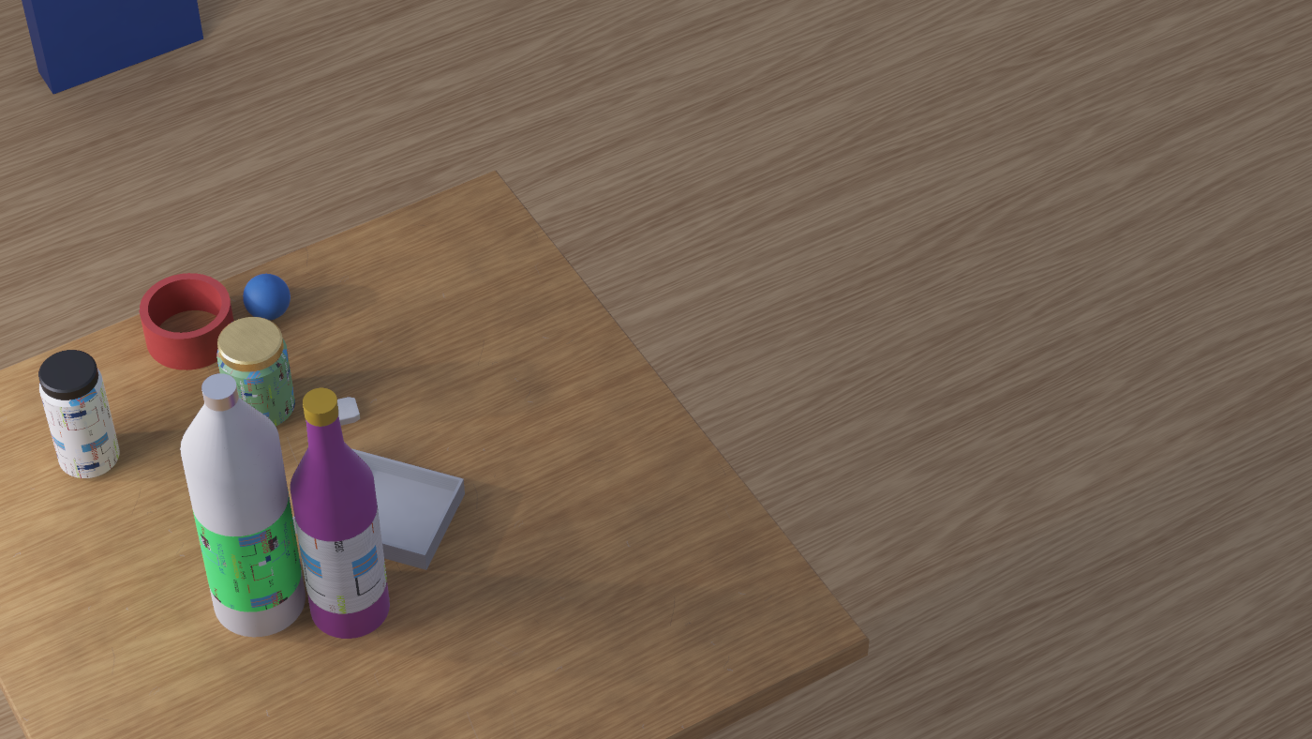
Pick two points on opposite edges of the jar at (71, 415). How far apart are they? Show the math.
Real span ≈ 6.0 cm
Opposite edges: (48, 421), (109, 406)
Apparent span = √((109 − 48)² + (421 − 406)²) = 63 px
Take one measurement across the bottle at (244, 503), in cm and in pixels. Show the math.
Real span ≈ 8.6 cm
Opposite edges: (194, 513), (289, 496)
Apparent span = √((289 − 194)² + (513 − 496)²) = 97 px
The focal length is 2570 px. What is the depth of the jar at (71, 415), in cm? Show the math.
Distance = focal length × real span ÷ apparent span = 2570 × 6.0 ÷ 63 = 244.8 cm
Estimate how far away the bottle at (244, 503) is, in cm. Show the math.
Distance = focal length × real span ÷ apparent span = 2570 × 8.6 ÷ 97 = 227.9 cm
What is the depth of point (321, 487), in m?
2.29
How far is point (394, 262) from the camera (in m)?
2.78
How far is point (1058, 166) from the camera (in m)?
3.91
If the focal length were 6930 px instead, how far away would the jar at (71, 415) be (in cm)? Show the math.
Distance = focal length × real span ÷ apparent span = 6930 × 6.0 ÷ 63 = 660.0 cm
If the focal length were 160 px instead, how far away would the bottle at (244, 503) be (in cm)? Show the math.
Distance = focal length × real span ÷ apparent span = 160 × 8.6 ÷ 97 = 14.2 cm
